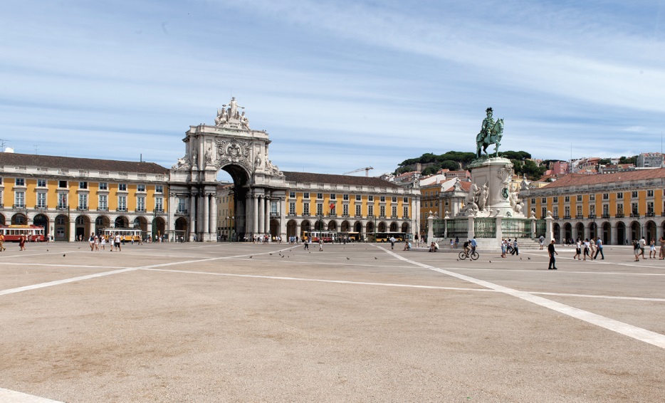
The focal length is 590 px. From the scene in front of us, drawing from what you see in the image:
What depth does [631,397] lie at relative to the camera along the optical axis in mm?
5973

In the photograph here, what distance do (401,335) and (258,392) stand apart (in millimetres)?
3532

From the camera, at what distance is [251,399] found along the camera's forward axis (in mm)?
5910

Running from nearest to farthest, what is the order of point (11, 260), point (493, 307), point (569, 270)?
point (493, 307) → point (569, 270) → point (11, 260)

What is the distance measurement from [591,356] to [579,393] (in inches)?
70.5

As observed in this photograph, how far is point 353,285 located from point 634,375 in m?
10.2

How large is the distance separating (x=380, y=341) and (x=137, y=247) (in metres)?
51.5

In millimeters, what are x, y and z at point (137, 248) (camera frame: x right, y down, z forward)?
(-17739, 4248, 53750)

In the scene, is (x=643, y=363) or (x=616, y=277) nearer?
(x=643, y=363)

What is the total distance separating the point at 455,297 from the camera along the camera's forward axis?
14.0m

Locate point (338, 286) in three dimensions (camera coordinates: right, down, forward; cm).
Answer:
(17, 236, 1638)

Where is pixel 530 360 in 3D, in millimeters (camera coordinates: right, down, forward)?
(2517, 2020, 7488)

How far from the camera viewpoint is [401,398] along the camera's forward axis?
5.96 meters

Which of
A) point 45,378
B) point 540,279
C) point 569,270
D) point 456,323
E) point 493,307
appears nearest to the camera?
point 45,378

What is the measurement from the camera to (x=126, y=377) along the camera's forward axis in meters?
6.68

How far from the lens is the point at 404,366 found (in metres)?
7.20

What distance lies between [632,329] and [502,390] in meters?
4.55

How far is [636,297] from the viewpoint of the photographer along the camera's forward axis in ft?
45.1

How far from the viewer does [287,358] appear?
299 inches

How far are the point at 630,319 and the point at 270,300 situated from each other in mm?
7266

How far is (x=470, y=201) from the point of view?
4550cm

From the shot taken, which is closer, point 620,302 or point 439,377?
point 439,377

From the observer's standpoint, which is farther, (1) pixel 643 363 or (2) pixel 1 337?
(2) pixel 1 337
